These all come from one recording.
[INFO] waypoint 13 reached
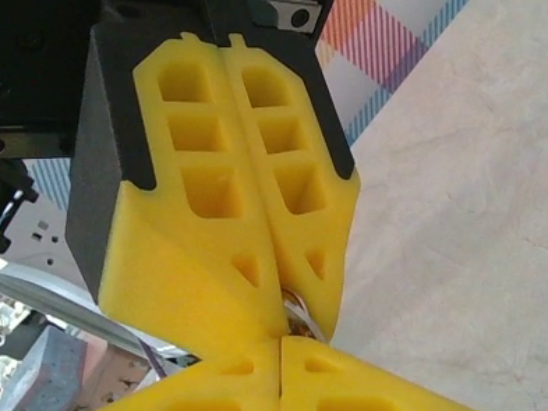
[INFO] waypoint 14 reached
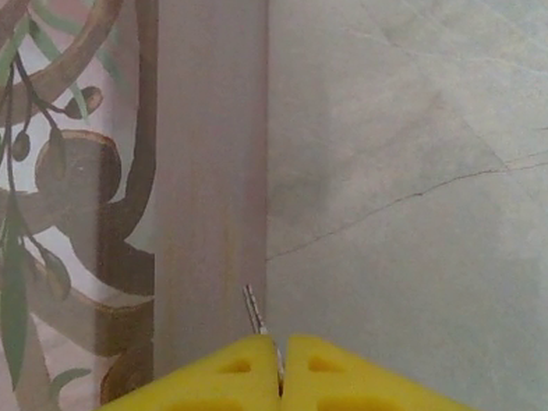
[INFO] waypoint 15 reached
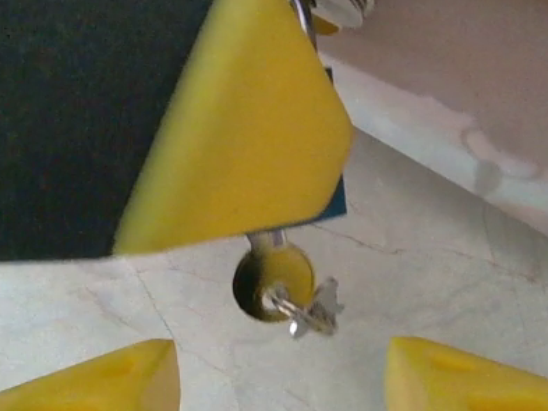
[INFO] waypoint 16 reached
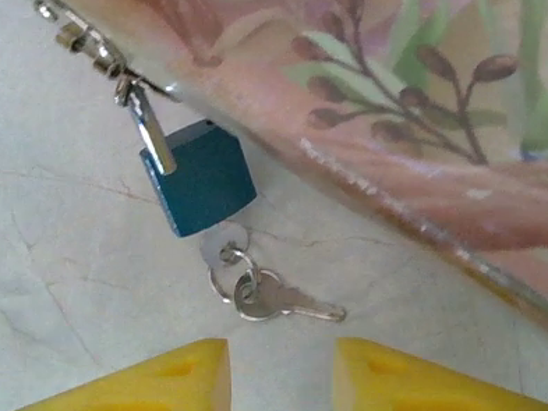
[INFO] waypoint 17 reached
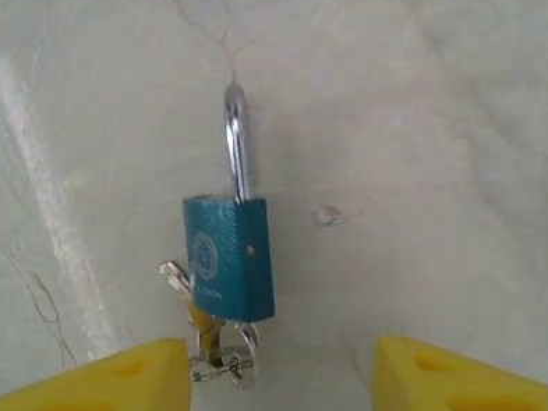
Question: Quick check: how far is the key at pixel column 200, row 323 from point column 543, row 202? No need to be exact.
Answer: 85 mm

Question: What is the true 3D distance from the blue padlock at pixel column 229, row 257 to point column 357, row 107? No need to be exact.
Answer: 47 mm

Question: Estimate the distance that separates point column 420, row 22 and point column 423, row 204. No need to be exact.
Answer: 43 mm

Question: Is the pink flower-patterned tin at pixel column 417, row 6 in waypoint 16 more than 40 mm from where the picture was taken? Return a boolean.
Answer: true

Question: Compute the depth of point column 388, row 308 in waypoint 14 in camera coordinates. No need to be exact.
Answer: 153 mm

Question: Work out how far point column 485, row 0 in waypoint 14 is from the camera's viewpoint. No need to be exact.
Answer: 141 mm

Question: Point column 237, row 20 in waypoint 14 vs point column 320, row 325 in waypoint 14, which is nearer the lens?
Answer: point column 237, row 20 in waypoint 14

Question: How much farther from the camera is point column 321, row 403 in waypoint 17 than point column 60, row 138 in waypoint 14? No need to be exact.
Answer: 53 mm

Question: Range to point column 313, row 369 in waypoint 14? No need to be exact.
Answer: 83 mm

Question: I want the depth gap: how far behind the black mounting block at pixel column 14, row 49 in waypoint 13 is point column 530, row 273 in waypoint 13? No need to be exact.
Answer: 311 mm

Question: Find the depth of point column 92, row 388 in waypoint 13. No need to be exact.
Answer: 678 mm

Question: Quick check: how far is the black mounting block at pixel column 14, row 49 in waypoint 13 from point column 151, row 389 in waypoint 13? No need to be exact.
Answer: 84 mm

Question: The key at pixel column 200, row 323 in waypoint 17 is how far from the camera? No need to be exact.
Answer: 127 mm

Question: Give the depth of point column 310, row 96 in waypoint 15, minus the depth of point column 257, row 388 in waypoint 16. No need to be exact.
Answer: -83 mm

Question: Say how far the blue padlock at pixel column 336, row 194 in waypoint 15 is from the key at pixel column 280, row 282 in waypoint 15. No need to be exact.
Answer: 17 mm

